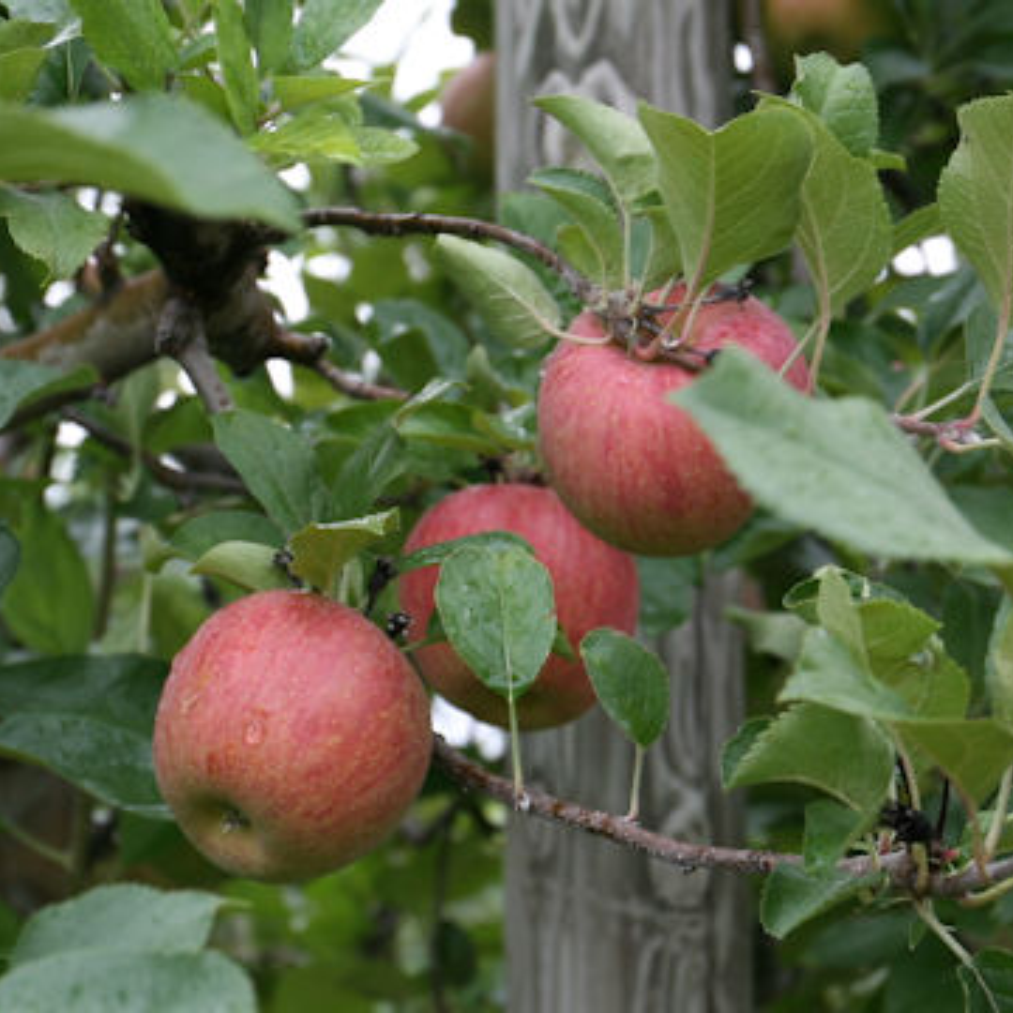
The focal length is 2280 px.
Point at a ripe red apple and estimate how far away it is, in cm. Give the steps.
Position in the image: (291, 735)
Opposite edges: (260, 879), (322, 597)
Size in the image = √((322 − 260)² + (879 − 597)²) = 289 px
Physical size ≈ 7.9 cm
Depth = focal length × physical size / size in the image = 2280 × 7.9 / 289 = 62.3 cm
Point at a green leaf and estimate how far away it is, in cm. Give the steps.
Position in the image: (828, 465)
Opposite edges: (693, 384), (1008, 561)
Size in the image = √((1008 − 693)² + (561 − 384)²) = 361 px
Physical size ≈ 7.3 cm
Depth = focal length × physical size / size in the image = 2280 × 7.3 / 361 = 46.1 cm
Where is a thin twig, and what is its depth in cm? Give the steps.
Position in the image: (603, 820)
Opposite edges: (434, 758), (797, 862)
Size in the image = √((797 − 434)² + (862 − 758)²) = 378 px
Physical size ≈ 10.3 cm
Depth = focal length × physical size / size in the image = 2280 × 10.3 / 378 = 62.1 cm
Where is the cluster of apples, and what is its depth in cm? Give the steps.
Position in the image: (358, 707)
Opposite edges: (184, 831), (786, 330)
Size in the image = √((786 − 184)² + (831 − 330)²) = 783 px
Physical size ≈ 21.7 cm
Depth = focal length × physical size / size in the image = 2280 × 21.7 / 783 = 63.2 cm
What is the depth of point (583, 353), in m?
0.647
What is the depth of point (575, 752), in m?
0.871
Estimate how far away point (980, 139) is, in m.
0.592
